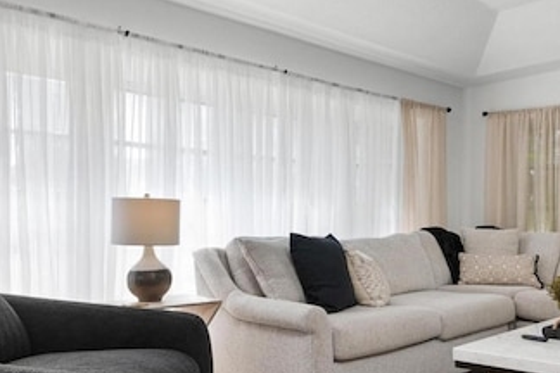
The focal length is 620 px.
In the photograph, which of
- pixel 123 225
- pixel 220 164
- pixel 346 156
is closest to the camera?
pixel 123 225

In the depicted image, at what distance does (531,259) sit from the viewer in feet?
16.4

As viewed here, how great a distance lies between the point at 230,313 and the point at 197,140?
1249 mm

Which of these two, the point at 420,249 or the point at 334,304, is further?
the point at 420,249

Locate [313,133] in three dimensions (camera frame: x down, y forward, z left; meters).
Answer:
(-0.41, 4.99, -0.28)

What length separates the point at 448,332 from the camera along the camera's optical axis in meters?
3.84

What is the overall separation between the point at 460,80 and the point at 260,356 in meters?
3.85

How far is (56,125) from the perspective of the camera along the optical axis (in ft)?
11.9

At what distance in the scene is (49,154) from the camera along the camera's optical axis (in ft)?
11.8

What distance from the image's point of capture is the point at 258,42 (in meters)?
4.66

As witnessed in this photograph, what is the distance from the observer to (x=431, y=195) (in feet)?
19.4

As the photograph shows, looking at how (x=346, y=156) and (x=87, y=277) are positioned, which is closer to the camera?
(x=87, y=277)

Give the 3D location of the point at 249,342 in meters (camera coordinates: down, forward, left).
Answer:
(0.88, 3.49, 0.17)

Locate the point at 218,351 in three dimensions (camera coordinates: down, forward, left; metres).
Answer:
(0.98, 3.72, 0.36)

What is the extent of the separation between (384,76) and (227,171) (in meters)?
2.00

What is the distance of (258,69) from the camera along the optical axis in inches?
182

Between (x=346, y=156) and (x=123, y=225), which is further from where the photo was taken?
(x=346, y=156)

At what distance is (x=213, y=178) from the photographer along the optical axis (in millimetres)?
4297

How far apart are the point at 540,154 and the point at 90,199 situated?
4.06 metres

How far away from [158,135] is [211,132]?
1.32ft

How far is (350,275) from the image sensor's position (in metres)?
3.95

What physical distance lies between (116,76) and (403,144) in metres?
2.77

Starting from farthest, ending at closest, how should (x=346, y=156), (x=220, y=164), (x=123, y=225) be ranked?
(x=346, y=156) → (x=220, y=164) → (x=123, y=225)
